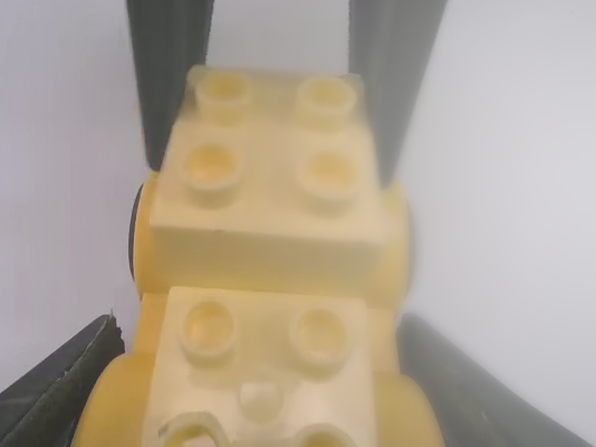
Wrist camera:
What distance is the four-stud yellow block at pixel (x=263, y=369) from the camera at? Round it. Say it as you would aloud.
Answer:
six centimetres
